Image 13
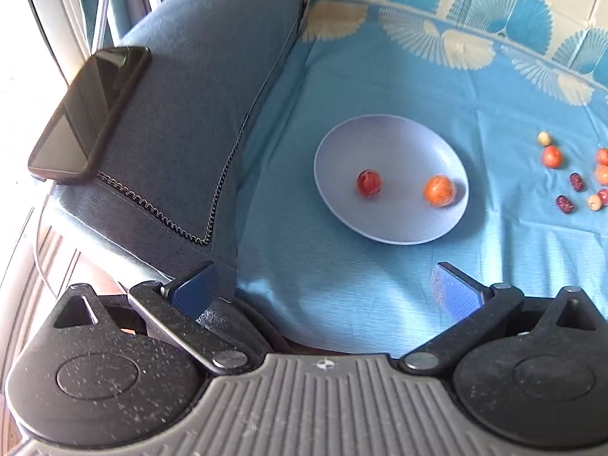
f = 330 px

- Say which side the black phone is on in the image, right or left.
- left
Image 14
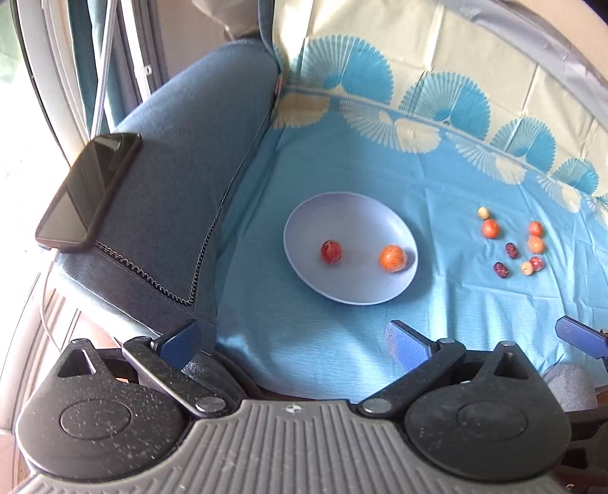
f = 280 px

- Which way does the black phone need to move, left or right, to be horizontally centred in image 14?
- right
